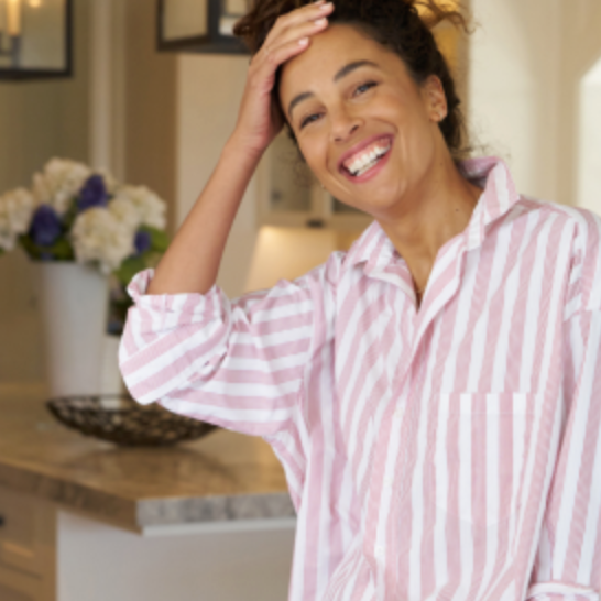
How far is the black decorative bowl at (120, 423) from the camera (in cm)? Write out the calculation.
Endpoints: (50, 398), (190, 439)
True span ≈ 31.8 cm
Span in the image = √((190 - 50)² + (439 - 398)²) = 146 px
Focal length ≈ 1610 px
Distance from the camera = focal length × true span / span in the image = 1610 × 31.8 / 146 = 350.7 cm
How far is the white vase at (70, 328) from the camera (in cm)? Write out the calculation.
Endpoints: (67, 261), (83, 394)
True span ≈ 32.8 cm
Span in the image = √((83 - 67)² + (394 - 261)²) = 134 px
Distance from the camera = focal length × true span / span in the image = 1610 × 32.8 / 134 = 394.1 cm
